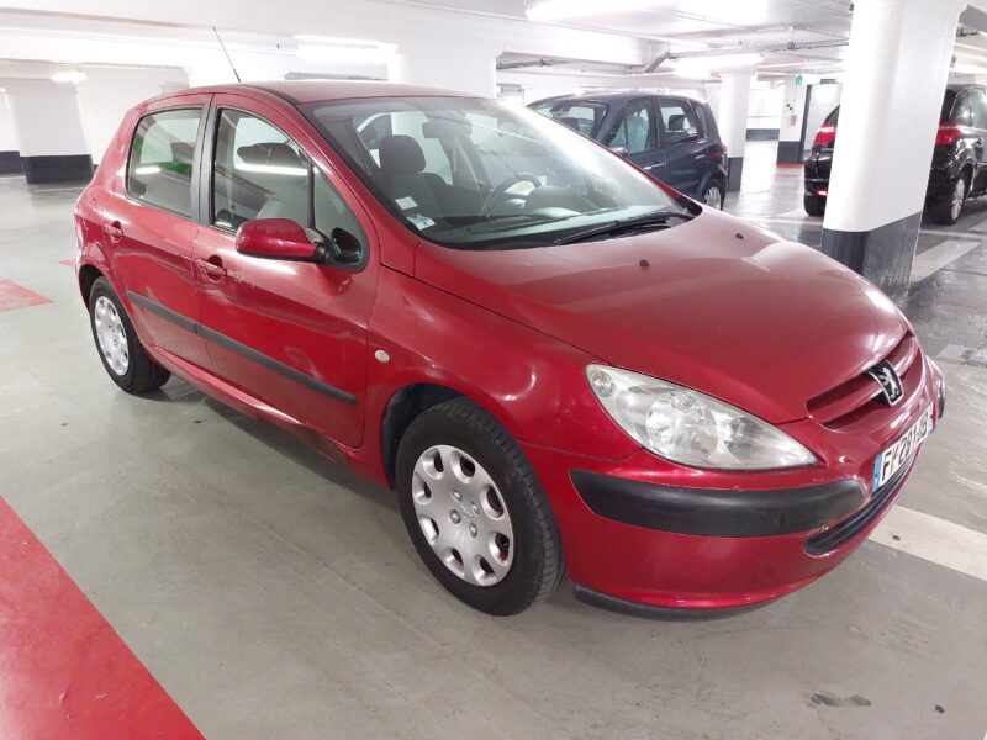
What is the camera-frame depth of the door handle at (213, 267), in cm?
269.2
